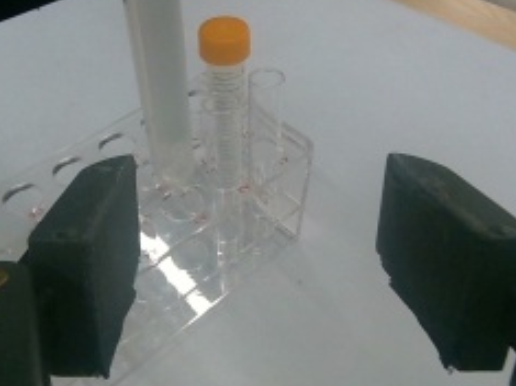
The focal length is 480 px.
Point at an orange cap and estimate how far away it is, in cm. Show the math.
Pixel: (225, 36)
Endpoints: (198, 40), (249, 40)
Apparent size = 249 - 198 = 51 px
Physical size ~ 2.0 cm
Depth = focal length * physical size / apparent size = 480 * 2.0 / 51 = 18.8 cm
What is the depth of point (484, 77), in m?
0.36
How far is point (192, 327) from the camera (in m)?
0.24
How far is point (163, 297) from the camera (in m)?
0.22
